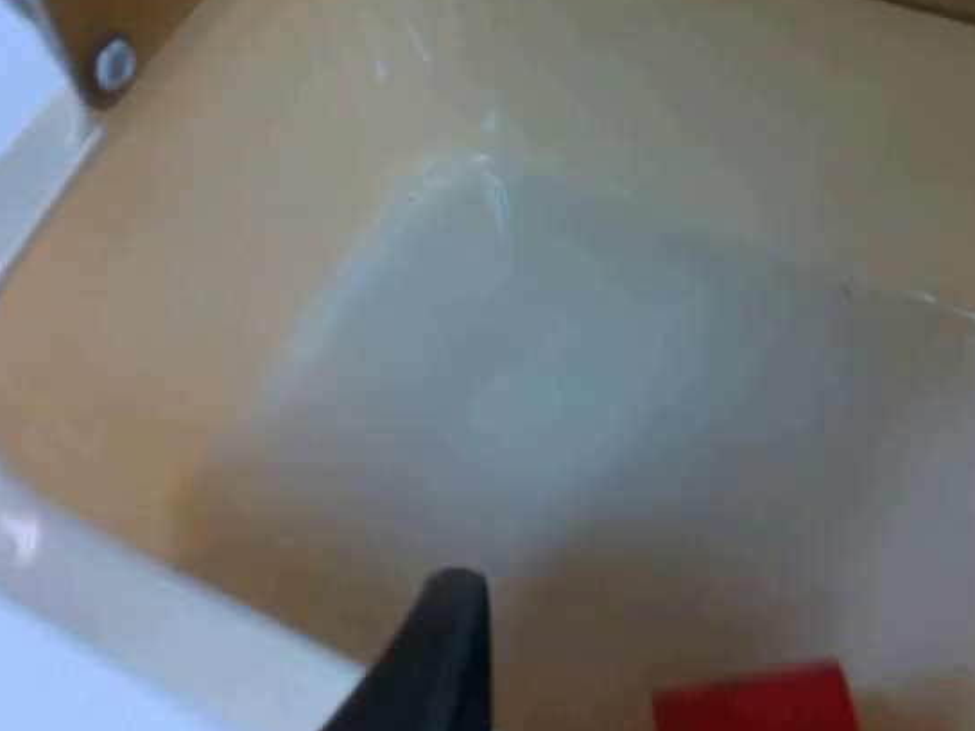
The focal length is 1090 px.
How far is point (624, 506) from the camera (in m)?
0.371
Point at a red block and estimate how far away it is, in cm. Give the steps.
Position in the image: (757, 710)
Opposite edges: (653, 705), (852, 705)
Span in the image = 852 - 653 = 199 px
Actual span ≈ 5.7 cm
Distance from the camera = focal length × actual span / span in the image = 1090 × 5.7 / 199 = 31.2 cm
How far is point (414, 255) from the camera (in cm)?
42.8
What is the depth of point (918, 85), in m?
0.330
